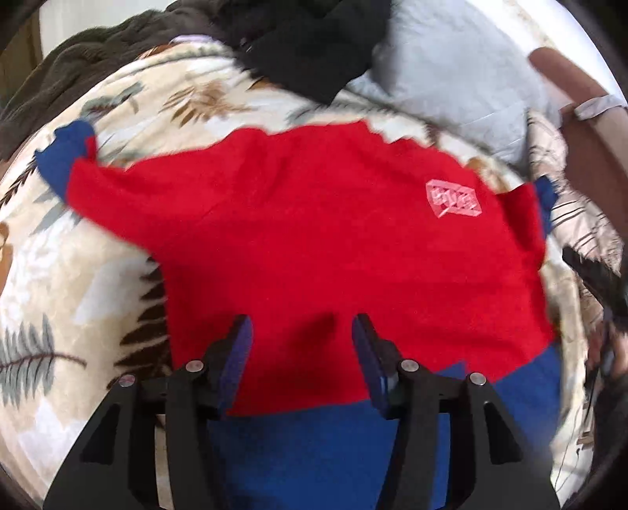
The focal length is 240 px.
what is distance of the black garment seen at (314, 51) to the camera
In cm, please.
26.5cm.

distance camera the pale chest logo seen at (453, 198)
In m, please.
0.243m.

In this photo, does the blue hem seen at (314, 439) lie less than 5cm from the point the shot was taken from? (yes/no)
No.

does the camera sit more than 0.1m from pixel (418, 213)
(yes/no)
Yes.

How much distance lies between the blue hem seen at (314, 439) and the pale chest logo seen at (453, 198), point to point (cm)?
28.0cm.

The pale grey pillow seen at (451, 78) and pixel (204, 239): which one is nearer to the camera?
Pixel (204, 239).

